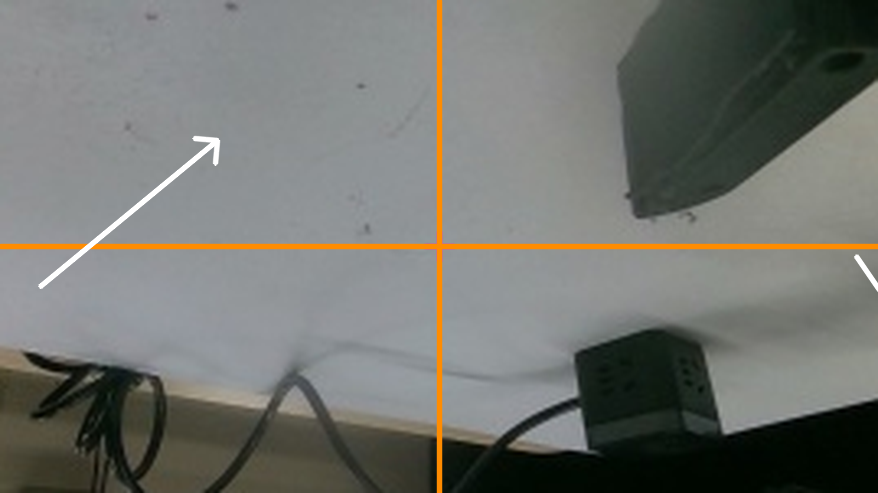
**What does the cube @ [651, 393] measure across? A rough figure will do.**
It measures about 73 mm.

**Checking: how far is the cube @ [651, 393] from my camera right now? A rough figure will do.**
Maybe 376 mm.

